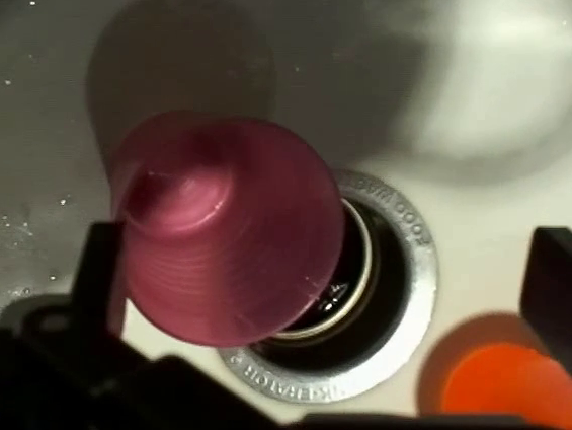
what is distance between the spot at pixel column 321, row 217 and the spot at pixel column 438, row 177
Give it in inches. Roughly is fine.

5 in

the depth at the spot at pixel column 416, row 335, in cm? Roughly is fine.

36 cm

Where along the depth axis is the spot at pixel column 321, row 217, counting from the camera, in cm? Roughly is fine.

24 cm

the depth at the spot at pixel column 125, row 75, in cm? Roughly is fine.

29 cm

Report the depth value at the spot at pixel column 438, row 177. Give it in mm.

349 mm

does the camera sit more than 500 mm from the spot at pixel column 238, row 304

no

